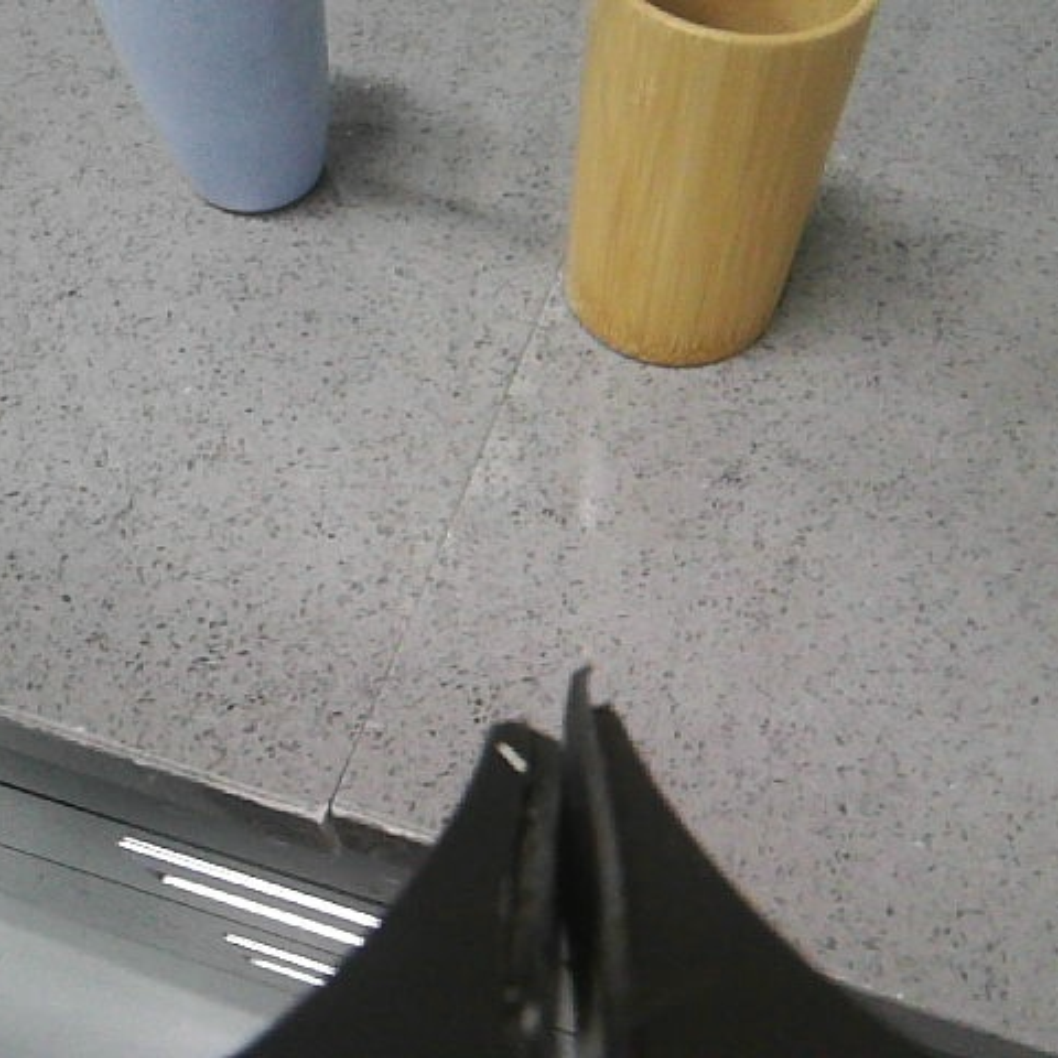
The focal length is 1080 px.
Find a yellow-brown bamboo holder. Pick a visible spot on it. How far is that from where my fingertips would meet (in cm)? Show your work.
Where the fingertips would meet: at (565, 801), depth: about 11.7 cm
Yellow-brown bamboo holder: at (713, 98), depth: about 29.3 cm
Ahead = object depth - fingertip depth = 29.3 - 11.7 = 17.6 cm
Right of the fingertips: about 4.4 cm
Down from the fingertips: about -14.1 cm
Total distance = sqrt(ahead^2 + right^2 + down^2) = sqrt(17.6^2 + 4.4^2 + (-14.1)^2) = 23.0 cm
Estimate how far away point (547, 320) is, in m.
0.398
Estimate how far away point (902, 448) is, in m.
0.372
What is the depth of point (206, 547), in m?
0.342
